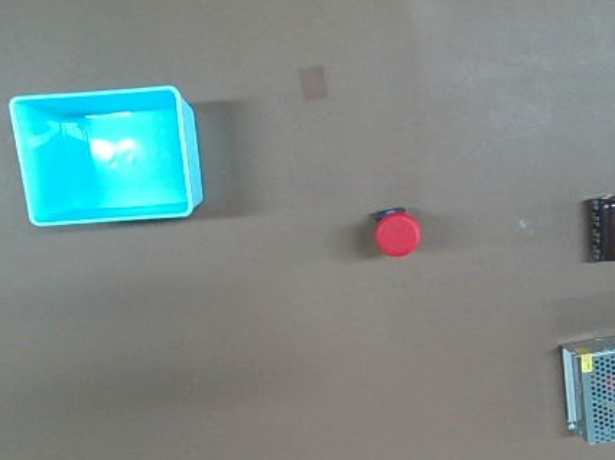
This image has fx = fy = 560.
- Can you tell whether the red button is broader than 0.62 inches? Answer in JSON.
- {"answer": true}
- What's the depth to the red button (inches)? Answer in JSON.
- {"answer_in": 19}
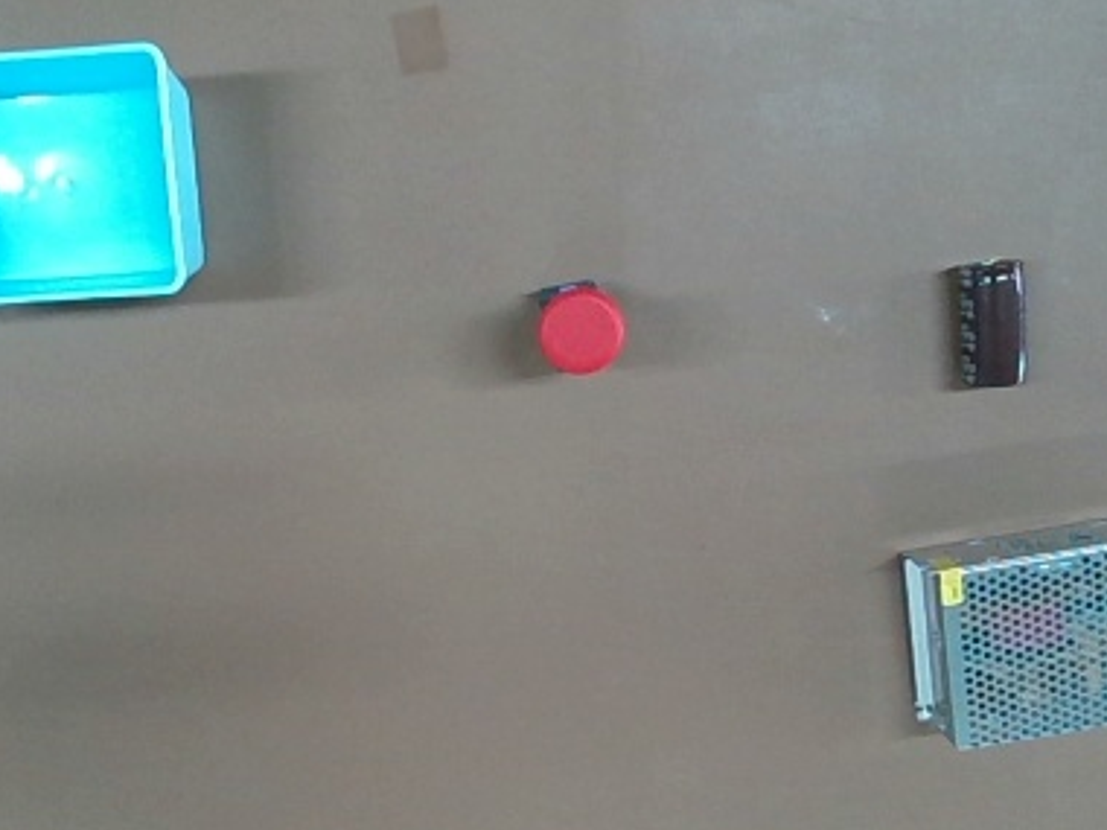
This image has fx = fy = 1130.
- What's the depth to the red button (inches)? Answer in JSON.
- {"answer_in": 20}
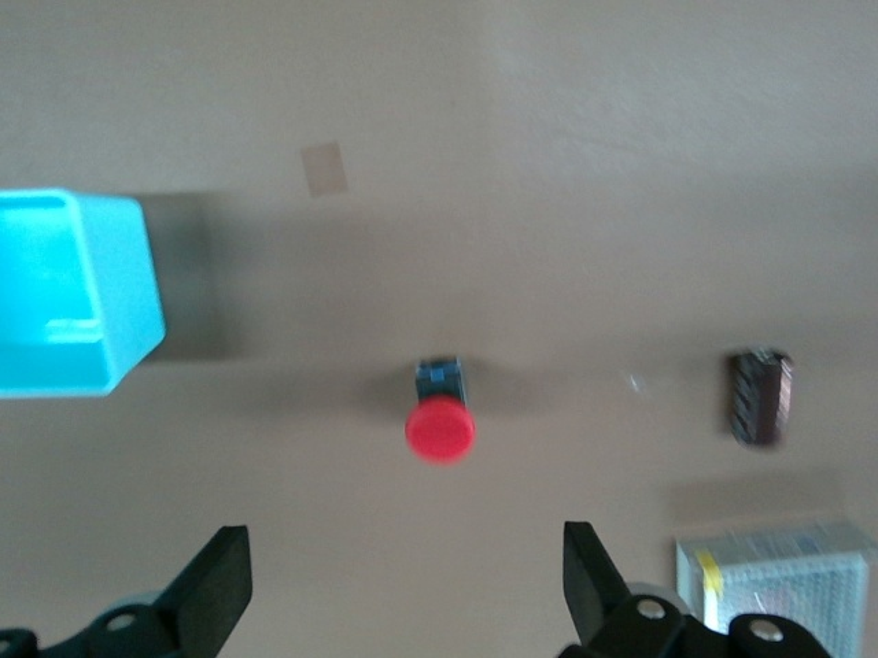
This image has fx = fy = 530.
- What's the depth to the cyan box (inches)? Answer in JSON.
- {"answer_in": 14}
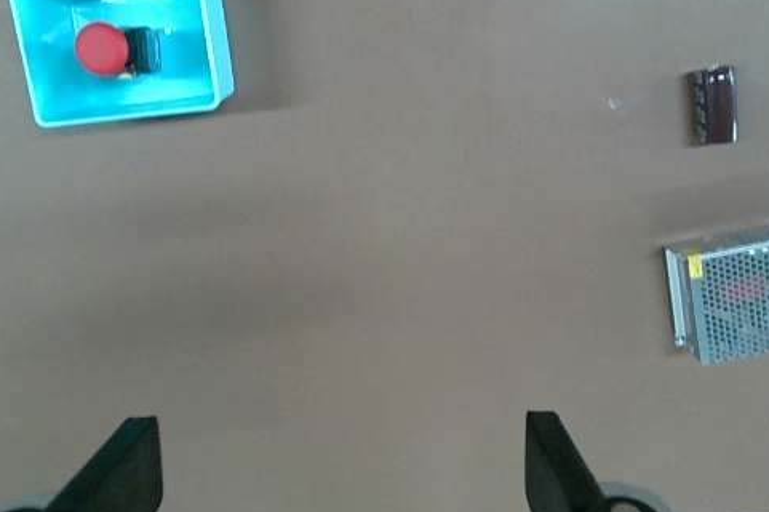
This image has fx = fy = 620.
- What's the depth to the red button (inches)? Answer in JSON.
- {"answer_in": 18}
